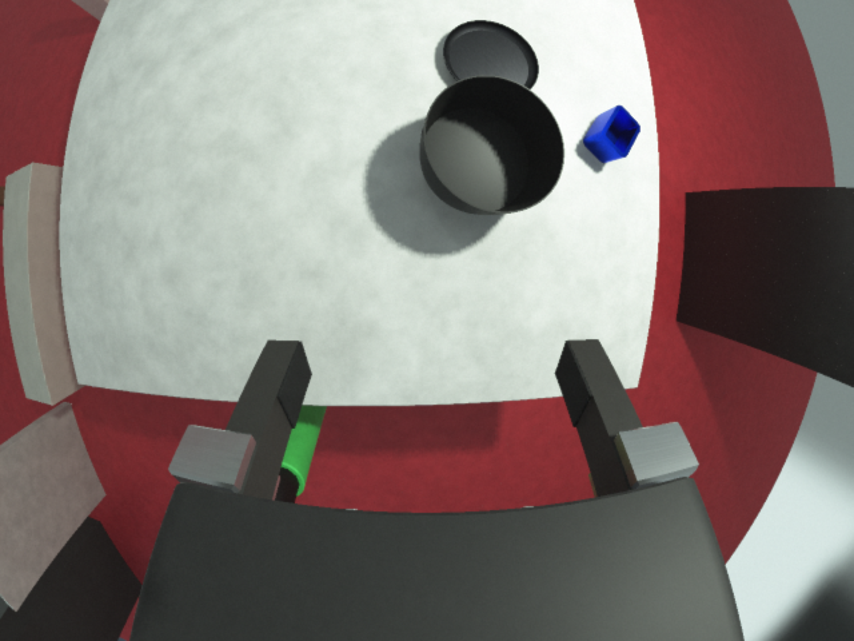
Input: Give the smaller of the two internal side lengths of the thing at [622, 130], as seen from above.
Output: 5 cm.
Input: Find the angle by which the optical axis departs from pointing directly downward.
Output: 15°.
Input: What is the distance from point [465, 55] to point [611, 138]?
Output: 29 cm.
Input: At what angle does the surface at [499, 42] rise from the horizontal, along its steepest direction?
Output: 1°.
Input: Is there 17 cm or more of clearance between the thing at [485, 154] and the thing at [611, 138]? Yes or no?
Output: No.
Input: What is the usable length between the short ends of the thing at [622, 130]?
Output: 7 cm.
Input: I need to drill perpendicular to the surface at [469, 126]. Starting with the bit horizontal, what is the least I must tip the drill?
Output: 90°.
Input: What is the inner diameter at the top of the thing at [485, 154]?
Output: 18 cm.
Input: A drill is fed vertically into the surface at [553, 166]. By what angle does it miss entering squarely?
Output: 88°.
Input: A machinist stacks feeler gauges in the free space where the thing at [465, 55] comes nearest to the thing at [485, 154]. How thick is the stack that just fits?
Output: 1 cm.
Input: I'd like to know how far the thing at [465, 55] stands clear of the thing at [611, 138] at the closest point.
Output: 12 cm.
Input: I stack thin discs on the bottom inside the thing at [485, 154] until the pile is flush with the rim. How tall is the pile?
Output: 10 cm.
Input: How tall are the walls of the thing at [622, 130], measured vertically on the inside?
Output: 5 cm.
